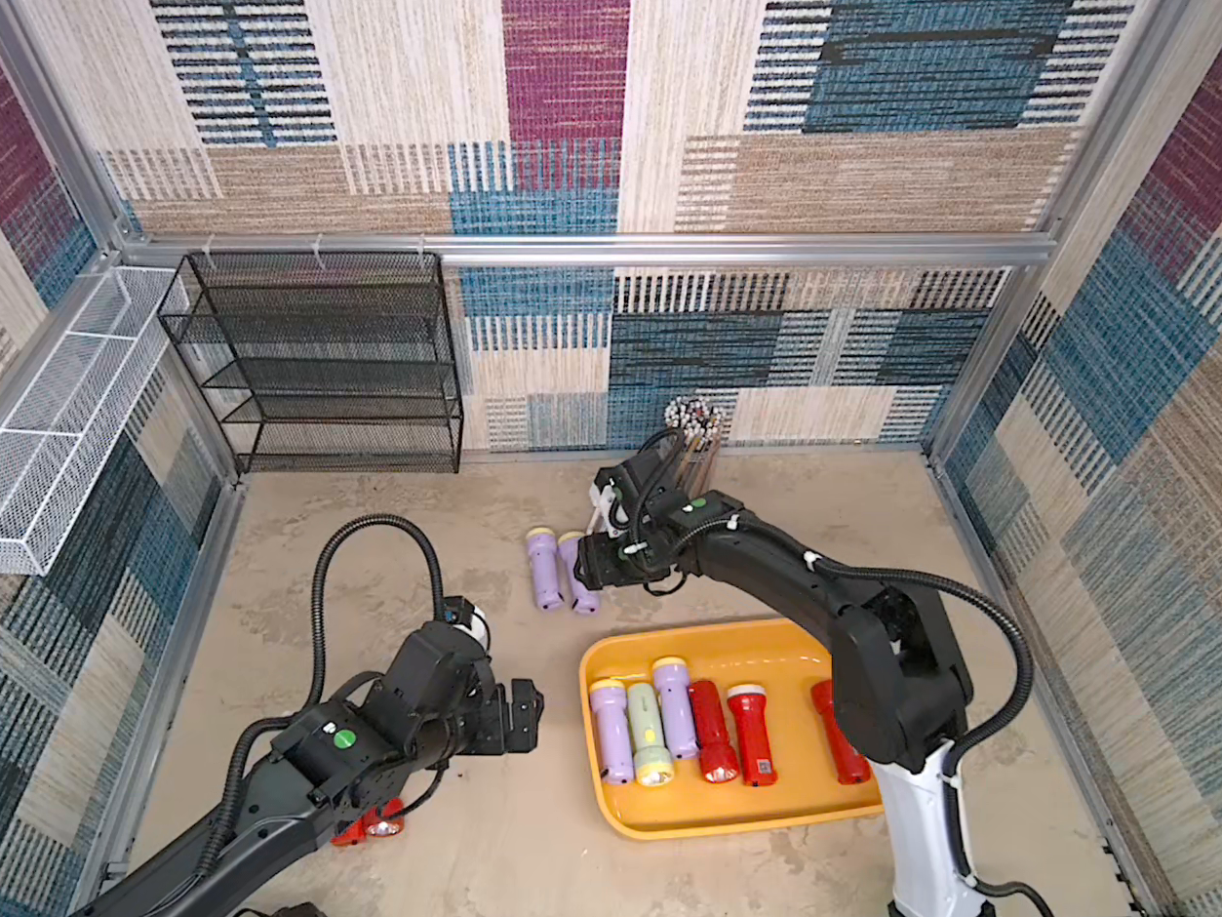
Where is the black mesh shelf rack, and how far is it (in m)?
(306, 355), 1.110 m
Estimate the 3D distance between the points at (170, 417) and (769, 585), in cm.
90.6
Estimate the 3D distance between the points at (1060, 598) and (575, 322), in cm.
75.7
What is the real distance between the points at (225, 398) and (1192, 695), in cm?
130.2
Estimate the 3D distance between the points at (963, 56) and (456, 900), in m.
1.07
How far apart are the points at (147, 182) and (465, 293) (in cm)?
40.3
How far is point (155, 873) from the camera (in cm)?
45.2
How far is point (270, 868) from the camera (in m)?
0.49
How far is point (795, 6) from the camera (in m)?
0.76
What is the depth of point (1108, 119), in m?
0.83
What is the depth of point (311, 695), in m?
0.60
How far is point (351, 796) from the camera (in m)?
0.53
